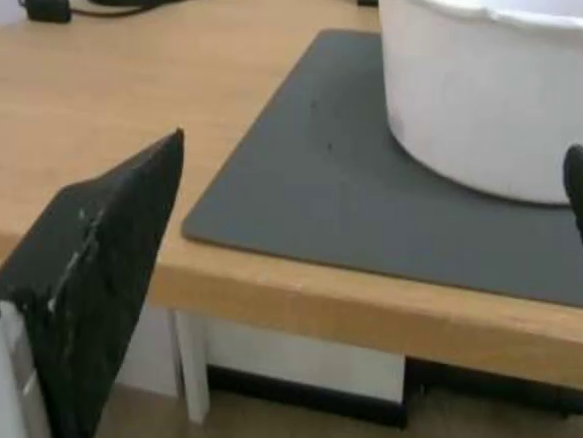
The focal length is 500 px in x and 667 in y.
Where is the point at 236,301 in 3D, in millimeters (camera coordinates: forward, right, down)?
(292, -31, 35)

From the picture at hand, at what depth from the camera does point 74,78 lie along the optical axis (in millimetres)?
499

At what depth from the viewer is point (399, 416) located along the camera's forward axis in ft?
3.870

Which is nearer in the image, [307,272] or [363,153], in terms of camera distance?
[307,272]

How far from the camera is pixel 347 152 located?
0.369m

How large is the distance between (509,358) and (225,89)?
316 millimetres

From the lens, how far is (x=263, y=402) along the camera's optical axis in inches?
49.26

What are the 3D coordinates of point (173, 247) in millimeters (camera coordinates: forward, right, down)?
(301, -69, 12)

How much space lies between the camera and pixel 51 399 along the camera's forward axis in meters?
0.085

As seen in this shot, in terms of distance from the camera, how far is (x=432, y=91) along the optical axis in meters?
0.299

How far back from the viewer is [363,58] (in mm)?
529

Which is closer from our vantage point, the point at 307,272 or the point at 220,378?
the point at 307,272

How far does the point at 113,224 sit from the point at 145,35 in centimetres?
54.9

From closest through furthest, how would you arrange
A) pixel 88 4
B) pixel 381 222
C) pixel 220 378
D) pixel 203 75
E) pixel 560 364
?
pixel 560 364, pixel 381 222, pixel 203 75, pixel 88 4, pixel 220 378

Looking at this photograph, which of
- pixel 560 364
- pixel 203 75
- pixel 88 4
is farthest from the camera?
pixel 88 4

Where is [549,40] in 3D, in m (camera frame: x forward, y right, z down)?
(0.248, 0.138, -0.071)

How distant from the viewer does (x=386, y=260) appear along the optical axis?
0.278 m

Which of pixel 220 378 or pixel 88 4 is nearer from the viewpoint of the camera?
pixel 88 4

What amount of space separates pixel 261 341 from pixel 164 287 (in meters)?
0.937

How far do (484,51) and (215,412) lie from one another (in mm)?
1099

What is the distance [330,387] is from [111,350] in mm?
1158

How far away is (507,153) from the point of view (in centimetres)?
29.1

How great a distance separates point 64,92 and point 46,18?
23.6 centimetres
